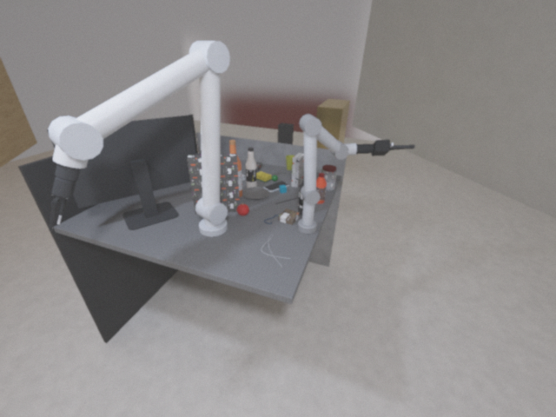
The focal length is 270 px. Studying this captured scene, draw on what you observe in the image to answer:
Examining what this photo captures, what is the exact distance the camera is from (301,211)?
1310 mm

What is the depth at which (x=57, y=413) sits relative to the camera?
128.2 cm

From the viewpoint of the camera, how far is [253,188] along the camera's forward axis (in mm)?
1521

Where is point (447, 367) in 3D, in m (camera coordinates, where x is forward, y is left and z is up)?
(1.514, -0.954, -0.895)

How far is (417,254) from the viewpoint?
7.746 feet

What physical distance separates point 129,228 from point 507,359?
2168 mm

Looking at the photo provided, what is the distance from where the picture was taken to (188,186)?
1.563m

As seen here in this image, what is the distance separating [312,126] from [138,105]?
0.545 meters

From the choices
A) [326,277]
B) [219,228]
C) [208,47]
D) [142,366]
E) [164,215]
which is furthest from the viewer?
[326,277]

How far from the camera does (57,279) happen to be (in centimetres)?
201.2

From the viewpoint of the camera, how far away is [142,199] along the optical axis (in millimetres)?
1191

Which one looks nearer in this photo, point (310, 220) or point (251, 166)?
point (310, 220)

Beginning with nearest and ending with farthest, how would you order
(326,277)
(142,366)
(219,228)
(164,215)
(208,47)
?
1. (208,47)
2. (219,228)
3. (164,215)
4. (142,366)
5. (326,277)

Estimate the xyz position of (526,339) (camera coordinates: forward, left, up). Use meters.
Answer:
(1.680, -1.552, -0.815)

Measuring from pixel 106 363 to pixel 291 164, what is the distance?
5.161 ft

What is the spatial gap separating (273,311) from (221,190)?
3.211 feet

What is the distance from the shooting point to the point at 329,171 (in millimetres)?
1489

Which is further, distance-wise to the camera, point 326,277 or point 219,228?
point 326,277

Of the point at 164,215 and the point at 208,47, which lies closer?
the point at 208,47

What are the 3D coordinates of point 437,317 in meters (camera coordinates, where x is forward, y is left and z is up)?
(1.803, -1.067, -0.729)

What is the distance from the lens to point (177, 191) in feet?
4.929

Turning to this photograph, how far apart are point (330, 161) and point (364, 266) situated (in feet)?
3.197

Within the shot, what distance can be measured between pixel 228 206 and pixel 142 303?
106.0 cm
